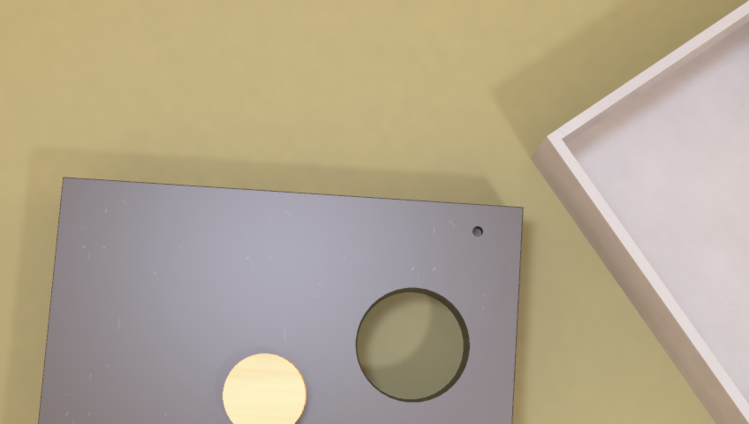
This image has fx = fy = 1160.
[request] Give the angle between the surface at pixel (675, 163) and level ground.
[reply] Approximately 0°.
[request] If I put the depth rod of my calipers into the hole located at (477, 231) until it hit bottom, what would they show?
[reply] Approximately 0.8 cm.
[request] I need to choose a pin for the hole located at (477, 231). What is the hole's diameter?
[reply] Approximately 0.5 cm.
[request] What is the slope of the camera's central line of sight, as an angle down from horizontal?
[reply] Approximately 83°.
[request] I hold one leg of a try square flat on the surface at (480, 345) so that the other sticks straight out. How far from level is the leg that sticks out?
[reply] Approximately 90°.
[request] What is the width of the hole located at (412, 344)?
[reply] Approximately 5.3 cm.
